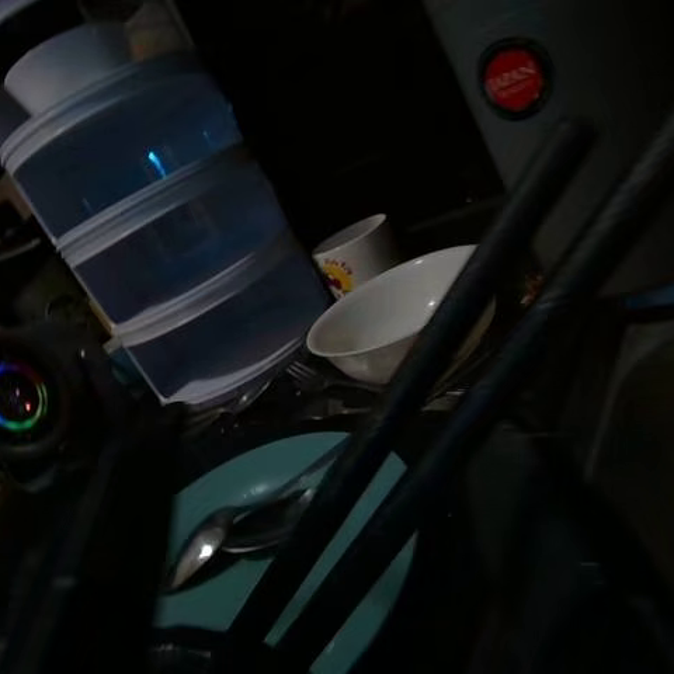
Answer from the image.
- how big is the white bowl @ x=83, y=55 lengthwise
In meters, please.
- It comes to about 0.118 meters.
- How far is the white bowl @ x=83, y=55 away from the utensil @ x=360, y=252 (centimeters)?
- Close to 30.6 centimeters.
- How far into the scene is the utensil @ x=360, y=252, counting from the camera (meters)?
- About 0.543 meters from the camera.
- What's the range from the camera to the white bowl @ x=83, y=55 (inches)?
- Roughly 19.7 inches from the viewpoint.
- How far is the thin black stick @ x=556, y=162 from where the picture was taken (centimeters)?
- The depth is 9.0 centimeters.
